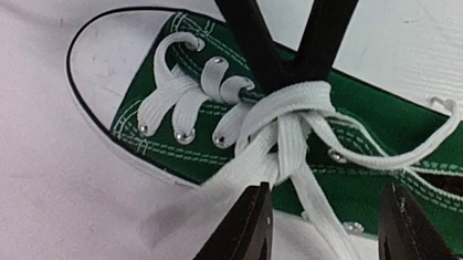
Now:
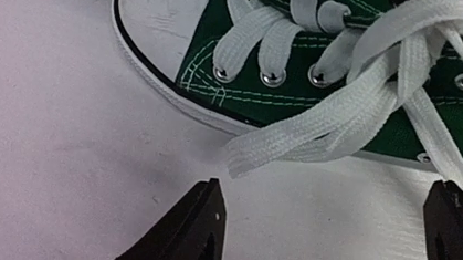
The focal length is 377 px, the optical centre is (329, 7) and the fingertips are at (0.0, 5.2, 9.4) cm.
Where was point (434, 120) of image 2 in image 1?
[312, 184]
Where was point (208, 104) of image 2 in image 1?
[134, 152]
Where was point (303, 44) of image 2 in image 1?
[209, 111]
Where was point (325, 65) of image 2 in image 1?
[224, 130]
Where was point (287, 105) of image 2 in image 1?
[195, 160]
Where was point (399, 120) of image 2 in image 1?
[285, 181]
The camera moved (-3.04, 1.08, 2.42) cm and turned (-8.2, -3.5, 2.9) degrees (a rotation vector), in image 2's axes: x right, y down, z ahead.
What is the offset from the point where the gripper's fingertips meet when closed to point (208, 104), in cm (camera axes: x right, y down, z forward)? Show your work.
In image 1: (134, 152)
Lens distortion: too large to triangulate
Depth ≈ 14.1 cm
Right of the camera ≈ -4.8 cm
Down from the camera ≈ 3.9 cm
Offset = (right, down, depth) - fingertips = (-4.8, 3.9, 14.1) - (0.0, 5.2, 9.4) = (-4.8, -1.3, 4.7) cm
Would the fingertips close on that exact spot? no
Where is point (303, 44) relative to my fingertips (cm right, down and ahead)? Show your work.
In image 1: (209, 111)
Lens distortion: too large to triangulate
Depth ≈ 13.2 cm
Right of the camera = (x - centre x) × depth / focal length = (303 - 329) × 13.2 / 377 = -0.9 cm
Down from the camera = (y - centre y) × depth / focal length = (44 - 7) × 13.2 / 377 = 1.3 cm
Offset = (right, down, depth) - fingertips = (-0.9, 1.3, 13.2) - (0.0, 5.2, 9.4) = (-0.9, -3.9, 3.8) cm
Would the fingertips close on that exact spot? no
